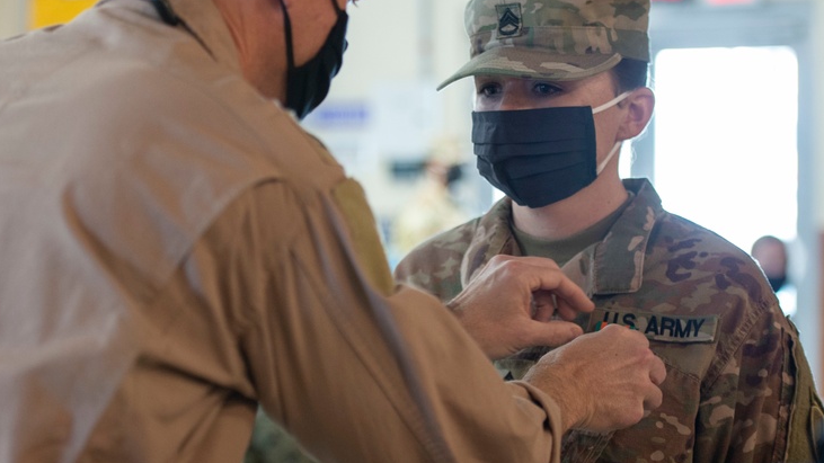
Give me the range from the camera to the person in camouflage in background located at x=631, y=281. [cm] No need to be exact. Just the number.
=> 182
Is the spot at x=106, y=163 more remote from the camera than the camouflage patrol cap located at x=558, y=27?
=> no
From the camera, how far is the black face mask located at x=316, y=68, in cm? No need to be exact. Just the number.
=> 165
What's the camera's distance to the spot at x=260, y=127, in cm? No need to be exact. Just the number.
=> 146
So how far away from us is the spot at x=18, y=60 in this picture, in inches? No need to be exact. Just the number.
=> 59
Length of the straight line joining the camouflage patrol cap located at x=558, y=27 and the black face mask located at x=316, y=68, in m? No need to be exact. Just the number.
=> 0.33
